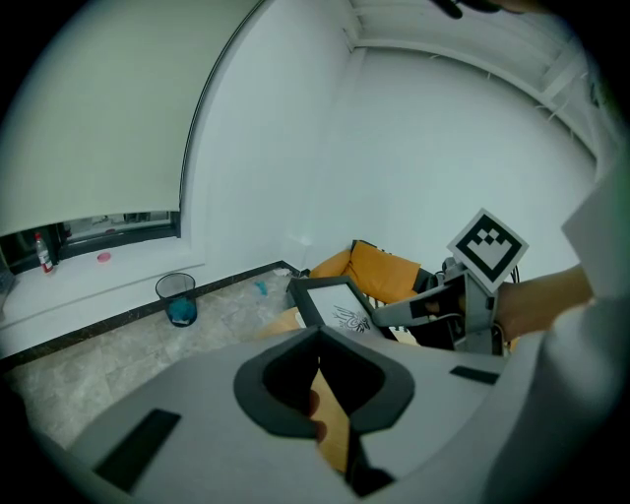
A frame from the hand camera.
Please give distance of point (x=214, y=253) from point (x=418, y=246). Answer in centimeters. About 156.7 centimeters.
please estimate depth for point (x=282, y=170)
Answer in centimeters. I'd estimate 111.1 centimeters.
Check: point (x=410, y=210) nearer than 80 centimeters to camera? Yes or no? no
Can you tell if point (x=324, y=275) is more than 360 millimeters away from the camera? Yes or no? yes
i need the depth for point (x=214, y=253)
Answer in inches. The depth is 36.6 inches.
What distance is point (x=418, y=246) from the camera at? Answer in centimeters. Roughly 107.4 centimeters.
